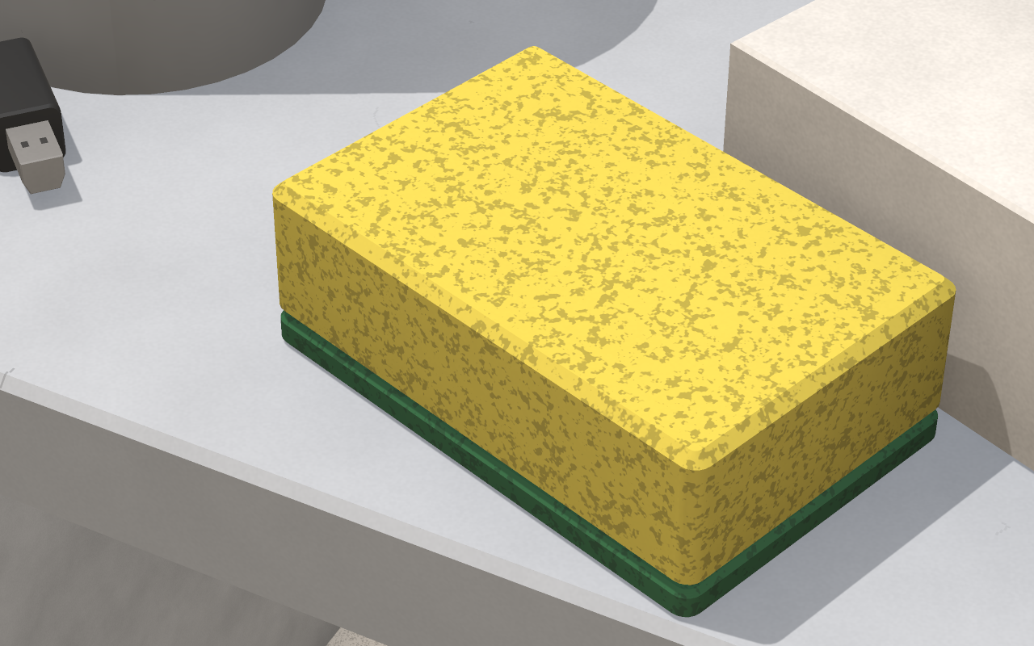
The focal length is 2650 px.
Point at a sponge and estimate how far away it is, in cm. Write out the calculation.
Pixel: (613, 323)
Opposite edges: (367, 135), (868, 487)
Apparent size = sqrt((868 - 367)**2 + (487 - 135)**2) = 612 px
True size ~ 10.2 cm
Distance from the camera = focal length * true size / apparent size = 2650 * 10.2 / 612 = 44.2 cm
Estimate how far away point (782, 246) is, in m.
0.42
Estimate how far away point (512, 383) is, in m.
0.41
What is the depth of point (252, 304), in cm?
46.6
